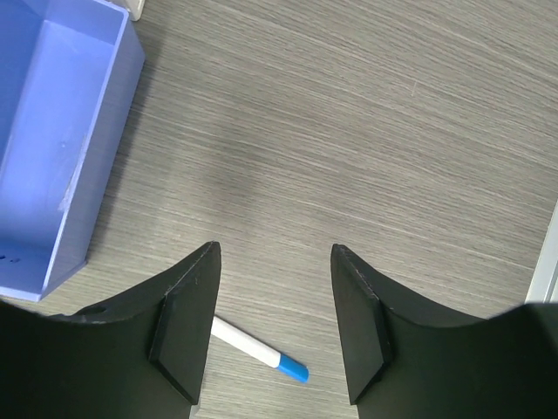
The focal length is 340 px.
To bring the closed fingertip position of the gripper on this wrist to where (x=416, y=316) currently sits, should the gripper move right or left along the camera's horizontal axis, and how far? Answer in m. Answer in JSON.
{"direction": "right", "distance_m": 0.031}

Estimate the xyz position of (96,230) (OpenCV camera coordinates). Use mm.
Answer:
(-139, 16, 257)

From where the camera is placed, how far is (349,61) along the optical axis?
27.9cm

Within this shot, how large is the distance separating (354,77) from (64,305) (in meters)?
0.290

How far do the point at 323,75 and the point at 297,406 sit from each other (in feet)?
0.927

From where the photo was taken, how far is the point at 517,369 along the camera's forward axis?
37mm

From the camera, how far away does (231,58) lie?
26.3cm

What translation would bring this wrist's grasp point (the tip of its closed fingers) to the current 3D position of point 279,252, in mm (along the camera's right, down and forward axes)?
(2, 18, 133)

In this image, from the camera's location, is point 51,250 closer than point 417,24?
Yes

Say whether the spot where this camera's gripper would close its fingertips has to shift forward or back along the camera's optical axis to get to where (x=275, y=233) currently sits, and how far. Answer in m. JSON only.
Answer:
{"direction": "forward", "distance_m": 0.131}

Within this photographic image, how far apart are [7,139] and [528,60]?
0.432 metres

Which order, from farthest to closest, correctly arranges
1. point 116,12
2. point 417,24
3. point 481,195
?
point 481,195, point 417,24, point 116,12

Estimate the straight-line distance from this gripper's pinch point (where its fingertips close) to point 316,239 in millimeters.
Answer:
142

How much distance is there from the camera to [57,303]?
25.6cm

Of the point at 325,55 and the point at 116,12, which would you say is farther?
the point at 325,55

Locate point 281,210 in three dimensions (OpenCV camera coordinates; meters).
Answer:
(0.001, 0.001, 0.280)

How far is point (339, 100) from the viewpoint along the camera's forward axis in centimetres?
28.0

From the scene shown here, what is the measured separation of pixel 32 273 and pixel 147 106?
13.6 centimetres

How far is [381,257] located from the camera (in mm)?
299

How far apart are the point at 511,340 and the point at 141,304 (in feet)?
0.236

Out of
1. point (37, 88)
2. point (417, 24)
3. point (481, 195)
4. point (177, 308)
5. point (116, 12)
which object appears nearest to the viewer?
point (177, 308)

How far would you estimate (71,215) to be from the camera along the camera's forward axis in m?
0.194

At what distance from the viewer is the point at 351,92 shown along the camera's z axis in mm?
281

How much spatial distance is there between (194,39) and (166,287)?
0.739 ft

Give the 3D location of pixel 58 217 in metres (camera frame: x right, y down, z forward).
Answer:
(-0.162, 0.006, 0.248)

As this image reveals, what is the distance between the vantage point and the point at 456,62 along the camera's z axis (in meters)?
0.295

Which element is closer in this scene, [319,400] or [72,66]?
[72,66]
